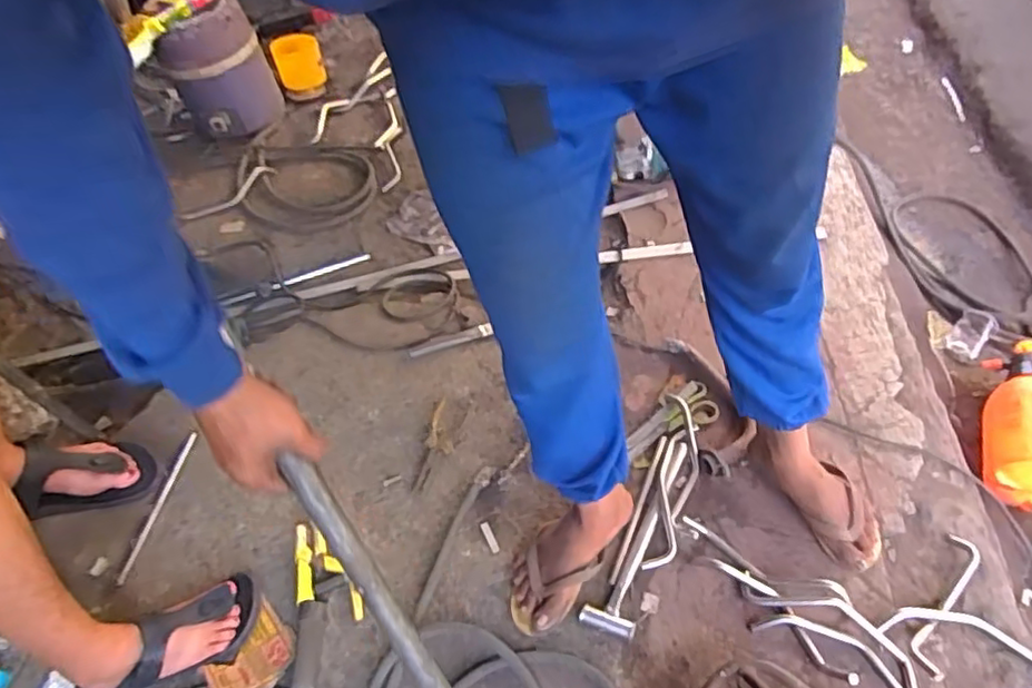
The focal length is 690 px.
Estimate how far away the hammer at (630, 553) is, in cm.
102.5
